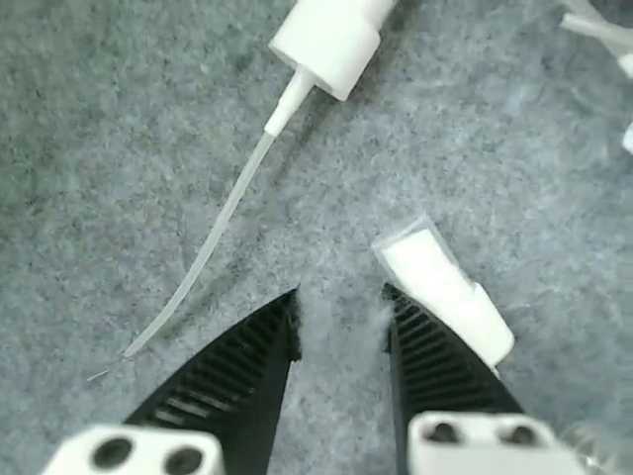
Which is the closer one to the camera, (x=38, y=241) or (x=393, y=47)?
(x=393, y=47)

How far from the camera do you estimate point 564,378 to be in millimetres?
135

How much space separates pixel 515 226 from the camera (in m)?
0.127

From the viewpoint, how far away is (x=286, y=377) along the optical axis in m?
0.123

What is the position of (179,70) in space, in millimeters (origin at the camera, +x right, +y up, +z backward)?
(-41, 49, -133)

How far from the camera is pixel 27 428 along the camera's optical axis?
17.6cm

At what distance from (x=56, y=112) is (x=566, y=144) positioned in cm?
15.2

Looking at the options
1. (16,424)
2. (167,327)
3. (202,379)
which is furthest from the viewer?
(16,424)

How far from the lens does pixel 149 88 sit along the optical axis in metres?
0.135

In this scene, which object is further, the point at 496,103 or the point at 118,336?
the point at 118,336

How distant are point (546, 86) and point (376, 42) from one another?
0.152 ft

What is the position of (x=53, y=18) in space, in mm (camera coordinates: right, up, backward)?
(-80, 66, -135)

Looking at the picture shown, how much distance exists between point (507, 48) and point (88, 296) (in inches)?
6.00

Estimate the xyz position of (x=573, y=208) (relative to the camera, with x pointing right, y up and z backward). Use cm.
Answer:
(7.0, 0.8, -12.3)

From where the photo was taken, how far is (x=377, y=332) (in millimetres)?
141

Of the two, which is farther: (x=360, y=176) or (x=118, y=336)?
(x=118, y=336)

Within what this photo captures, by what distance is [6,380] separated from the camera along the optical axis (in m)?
0.172

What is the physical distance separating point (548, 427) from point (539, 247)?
0.058 metres

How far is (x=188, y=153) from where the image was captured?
138mm

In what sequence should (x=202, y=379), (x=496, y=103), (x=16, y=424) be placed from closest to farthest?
(x=202, y=379), (x=496, y=103), (x=16, y=424)

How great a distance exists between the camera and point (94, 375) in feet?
0.538

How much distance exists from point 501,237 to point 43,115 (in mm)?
147

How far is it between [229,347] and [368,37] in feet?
0.269
